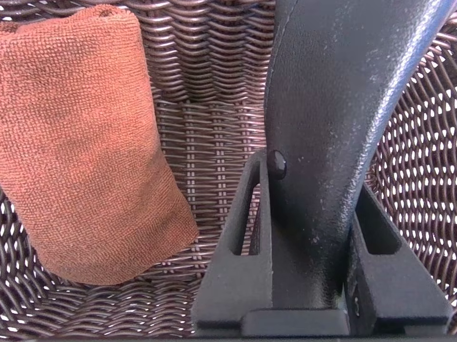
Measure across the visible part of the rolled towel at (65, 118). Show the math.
Real size: about 12.3 cm
Edges: (38, 22), (112, 284)
Size in pixels = sqrt((112 - 38)^2 + (284 - 22)^2) = 272 px
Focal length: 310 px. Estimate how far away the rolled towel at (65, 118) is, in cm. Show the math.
Distance from the camera = focal length * real size / size in pixels = 310 * 12.3 / 272 = 14.0 cm
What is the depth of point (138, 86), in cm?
13.8
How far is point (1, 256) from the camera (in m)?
0.16
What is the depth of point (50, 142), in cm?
12.3
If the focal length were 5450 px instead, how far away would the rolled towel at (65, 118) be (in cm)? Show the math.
Distance from the camera = focal length * real size / size in pixels = 5450 * 12.3 / 272 = 246.5 cm
